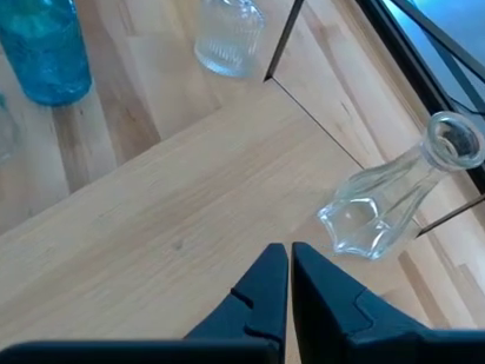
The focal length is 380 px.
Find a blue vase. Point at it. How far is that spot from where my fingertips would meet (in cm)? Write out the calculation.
Where the fingertips would meet: pixel (290, 258), depth: about 10.9 cm
Blue vase: pixel (31, 8), depth: about 28.5 cm
Ahead = object depth - fingertip depth = 28.5 - 10.9 = 17.6 cm
Right of the fingertips: about -17.8 cm
Down from the fingertips: about -15.7 cm
Total distance = sqrt(ahead^2 + right^2 + down^2) = sqrt(17.6^2 + (-17.8)^2 + (-15.7)^2) = 29.5 cm
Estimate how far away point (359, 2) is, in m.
0.53
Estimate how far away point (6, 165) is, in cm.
32.1
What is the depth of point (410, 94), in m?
0.47
